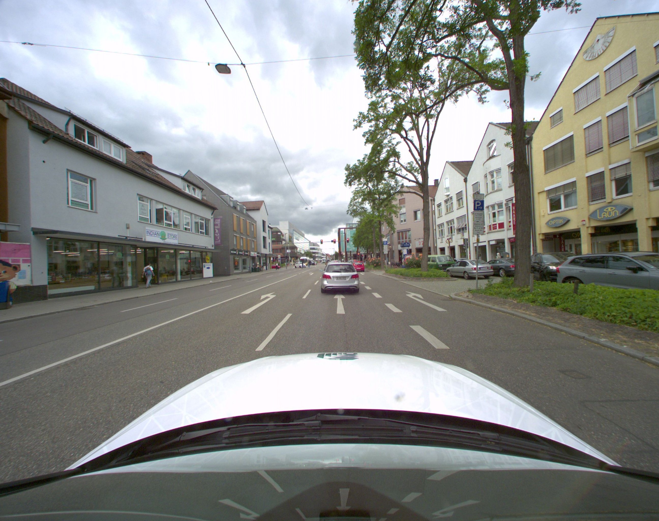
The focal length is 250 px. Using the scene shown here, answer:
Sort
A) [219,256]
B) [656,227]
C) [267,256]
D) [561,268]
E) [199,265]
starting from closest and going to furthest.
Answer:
[561,268] → [656,227] → [199,265] → [219,256] → [267,256]

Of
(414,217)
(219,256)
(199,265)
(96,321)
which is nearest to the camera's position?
(96,321)

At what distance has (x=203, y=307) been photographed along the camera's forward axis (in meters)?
8.37

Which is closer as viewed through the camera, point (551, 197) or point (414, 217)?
point (551, 197)

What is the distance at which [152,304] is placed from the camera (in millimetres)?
9934

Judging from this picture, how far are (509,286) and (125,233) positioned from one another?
848 inches

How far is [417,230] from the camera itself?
48324 millimetres

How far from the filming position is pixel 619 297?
516 cm

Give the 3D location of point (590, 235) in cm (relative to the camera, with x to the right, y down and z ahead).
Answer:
(1796, -162, 1725)

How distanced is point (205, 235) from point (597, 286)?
96.5 feet

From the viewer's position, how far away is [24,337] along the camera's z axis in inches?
220

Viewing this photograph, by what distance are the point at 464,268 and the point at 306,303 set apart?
560 inches

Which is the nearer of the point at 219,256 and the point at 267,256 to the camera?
the point at 219,256

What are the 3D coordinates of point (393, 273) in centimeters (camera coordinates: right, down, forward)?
(544, 130, 2268)

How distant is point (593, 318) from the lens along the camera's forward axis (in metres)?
5.01

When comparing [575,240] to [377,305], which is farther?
[575,240]

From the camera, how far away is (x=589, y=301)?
18.5ft

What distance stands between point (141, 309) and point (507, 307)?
38.7 ft

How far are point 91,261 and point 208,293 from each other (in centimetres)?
2155

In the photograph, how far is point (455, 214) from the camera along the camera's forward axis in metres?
35.4

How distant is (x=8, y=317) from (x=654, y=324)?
16.7 meters

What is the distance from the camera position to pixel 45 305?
10.7 meters

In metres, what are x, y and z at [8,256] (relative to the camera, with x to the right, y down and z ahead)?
(-13.73, -0.10, 10.39)
